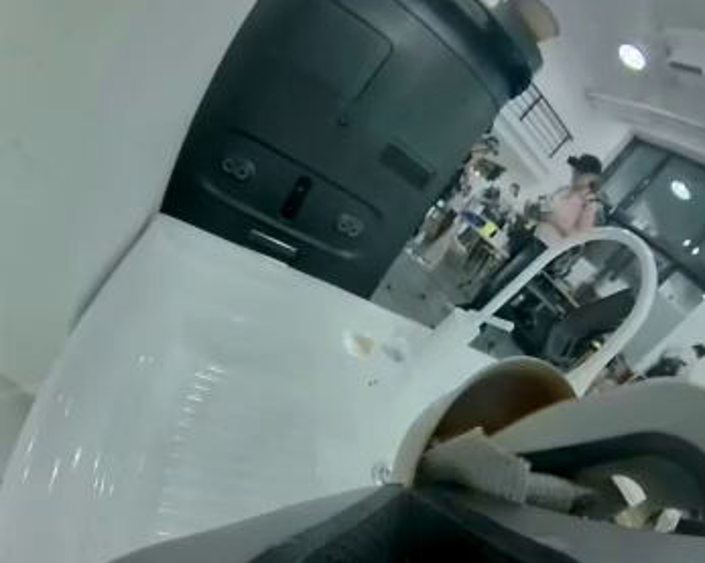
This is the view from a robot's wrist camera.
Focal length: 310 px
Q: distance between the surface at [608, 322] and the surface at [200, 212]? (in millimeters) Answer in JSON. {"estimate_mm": 1701}
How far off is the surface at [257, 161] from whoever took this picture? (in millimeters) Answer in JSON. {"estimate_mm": 524}
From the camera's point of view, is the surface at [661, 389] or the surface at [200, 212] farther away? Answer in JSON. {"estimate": "surface at [200, 212]"}
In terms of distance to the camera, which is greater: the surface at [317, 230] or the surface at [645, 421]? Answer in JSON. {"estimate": "surface at [317, 230]"}
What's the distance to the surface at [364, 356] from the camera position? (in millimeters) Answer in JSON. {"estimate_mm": 438}
